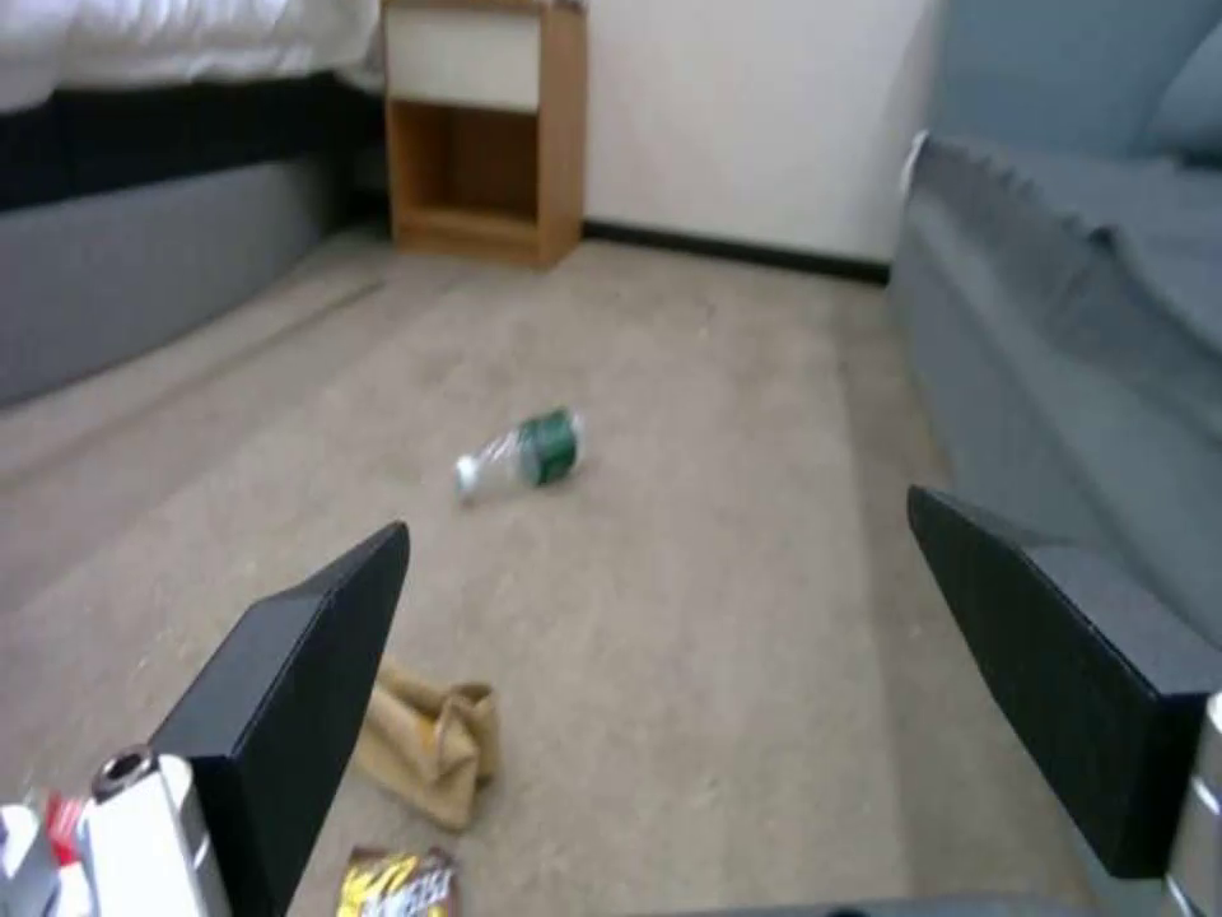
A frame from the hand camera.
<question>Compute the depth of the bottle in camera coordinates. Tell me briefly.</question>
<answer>The range from the camera to the bottle is 745 millimetres.</answer>
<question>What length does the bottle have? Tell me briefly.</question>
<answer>The estimated length of the bottle is 158 millimetres.</answer>
